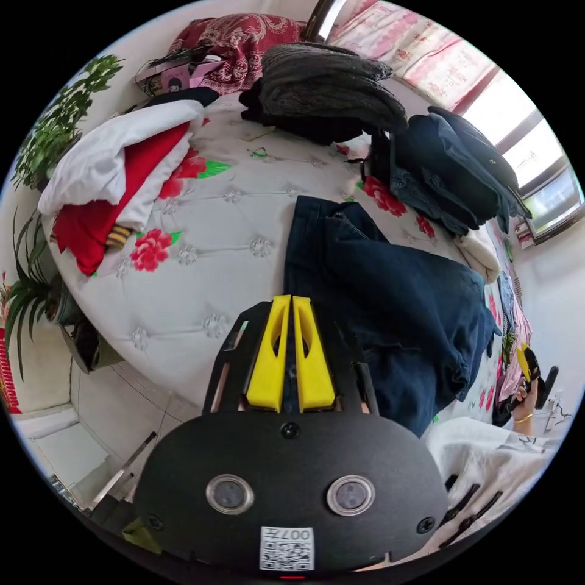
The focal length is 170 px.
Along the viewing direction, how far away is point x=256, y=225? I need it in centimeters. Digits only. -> 28.2
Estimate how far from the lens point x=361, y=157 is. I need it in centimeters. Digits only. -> 42.1
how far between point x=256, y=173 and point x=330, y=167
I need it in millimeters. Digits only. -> 199
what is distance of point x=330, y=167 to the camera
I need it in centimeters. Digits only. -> 36.7
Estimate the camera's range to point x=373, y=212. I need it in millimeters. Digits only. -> 359
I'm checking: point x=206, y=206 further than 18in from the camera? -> No.
